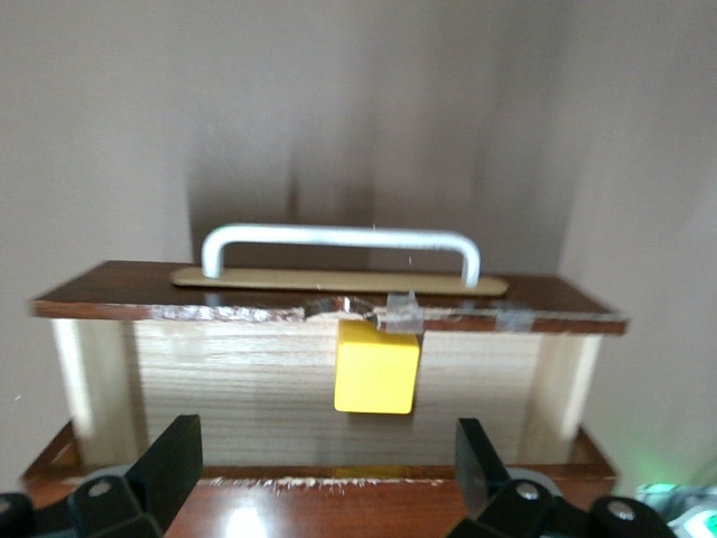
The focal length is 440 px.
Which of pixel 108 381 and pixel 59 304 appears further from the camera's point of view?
pixel 108 381

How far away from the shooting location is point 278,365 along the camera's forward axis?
319 mm

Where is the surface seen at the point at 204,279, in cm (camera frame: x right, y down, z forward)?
(-9.3, 0.5, 25.7)

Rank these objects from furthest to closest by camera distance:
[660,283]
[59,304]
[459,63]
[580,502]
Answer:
1. [660,283]
2. [459,63]
3. [580,502]
4. [59,304]

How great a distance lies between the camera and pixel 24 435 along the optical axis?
1.576 feet

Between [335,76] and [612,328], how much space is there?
0.940 feet

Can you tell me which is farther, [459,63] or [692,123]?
[692,123]

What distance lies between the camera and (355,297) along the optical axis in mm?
252

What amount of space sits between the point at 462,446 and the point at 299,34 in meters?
0.344

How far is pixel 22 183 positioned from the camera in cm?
38.7

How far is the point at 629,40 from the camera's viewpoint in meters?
0.369

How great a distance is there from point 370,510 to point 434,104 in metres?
0.322

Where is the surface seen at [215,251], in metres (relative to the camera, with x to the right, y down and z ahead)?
(-0.087, -0.011, 0.258)

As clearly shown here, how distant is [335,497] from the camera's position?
266mm

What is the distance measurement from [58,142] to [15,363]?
24.2cm

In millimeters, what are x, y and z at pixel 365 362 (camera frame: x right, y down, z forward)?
(3, 60, 284)

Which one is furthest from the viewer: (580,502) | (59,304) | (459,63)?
(459,63)

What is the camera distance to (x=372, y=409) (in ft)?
0.984

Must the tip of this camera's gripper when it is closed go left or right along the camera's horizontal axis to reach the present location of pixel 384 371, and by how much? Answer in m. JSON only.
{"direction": "right", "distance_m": 0.026}

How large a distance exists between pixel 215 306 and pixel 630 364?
46.5 centimetres

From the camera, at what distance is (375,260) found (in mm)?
428

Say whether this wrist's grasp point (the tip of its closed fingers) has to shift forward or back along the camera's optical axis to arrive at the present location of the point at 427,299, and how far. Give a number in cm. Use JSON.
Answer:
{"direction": "forward", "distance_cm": 9.1}

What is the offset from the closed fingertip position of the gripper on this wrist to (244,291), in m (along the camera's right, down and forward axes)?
(-0.057, -0.047, 0.088)

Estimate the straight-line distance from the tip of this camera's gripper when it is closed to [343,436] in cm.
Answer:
19.1

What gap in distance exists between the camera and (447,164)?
39.9 centimetres

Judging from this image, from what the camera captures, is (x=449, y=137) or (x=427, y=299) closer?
(x=427, y=299)

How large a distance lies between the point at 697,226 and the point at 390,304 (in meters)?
0.375
